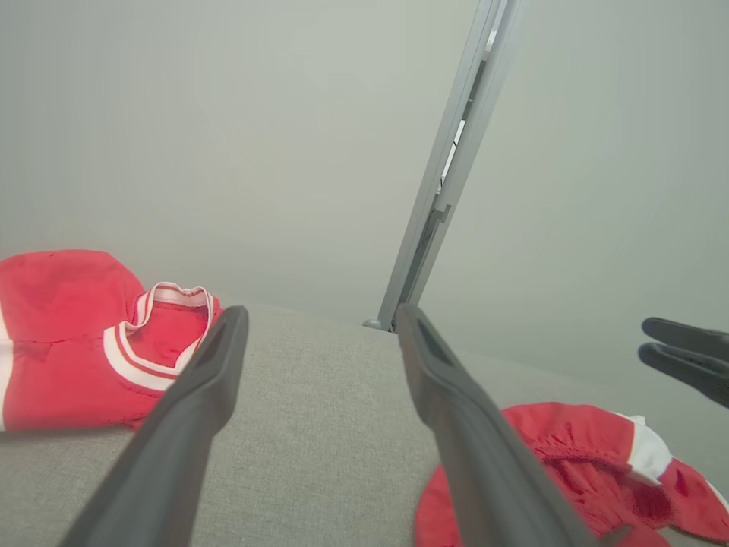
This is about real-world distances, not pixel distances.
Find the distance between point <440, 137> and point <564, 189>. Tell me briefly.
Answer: 235 mm or so.
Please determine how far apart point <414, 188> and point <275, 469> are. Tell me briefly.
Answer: Approximately 538 mm.
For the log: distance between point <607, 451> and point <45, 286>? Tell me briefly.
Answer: Around 455 mm.
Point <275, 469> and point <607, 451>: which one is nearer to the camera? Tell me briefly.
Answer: The closer one is point <275, 469>.
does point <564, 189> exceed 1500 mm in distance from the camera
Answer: Nope
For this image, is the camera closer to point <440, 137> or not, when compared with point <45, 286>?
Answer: Nope
